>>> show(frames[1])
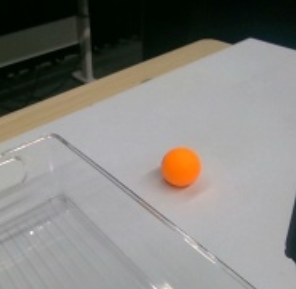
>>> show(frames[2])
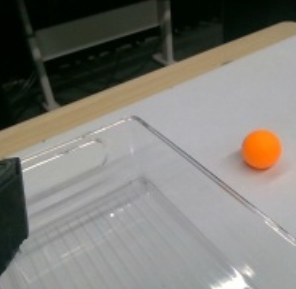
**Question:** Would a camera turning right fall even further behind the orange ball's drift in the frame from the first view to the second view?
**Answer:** no

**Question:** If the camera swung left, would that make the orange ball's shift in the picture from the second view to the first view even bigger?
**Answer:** no

